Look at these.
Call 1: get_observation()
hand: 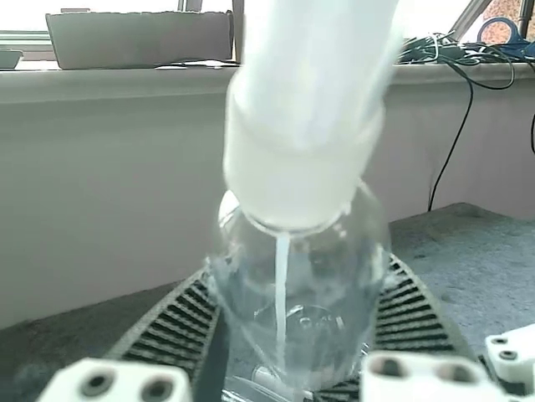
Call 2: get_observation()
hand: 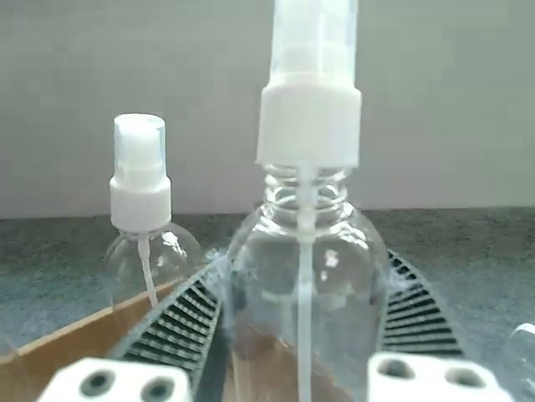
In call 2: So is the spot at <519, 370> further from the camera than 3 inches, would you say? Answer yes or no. yes
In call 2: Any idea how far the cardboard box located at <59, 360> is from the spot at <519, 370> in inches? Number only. 9.1
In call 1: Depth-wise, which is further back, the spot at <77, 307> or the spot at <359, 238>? spot at <77, 307>
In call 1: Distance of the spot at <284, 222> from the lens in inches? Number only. 3.5
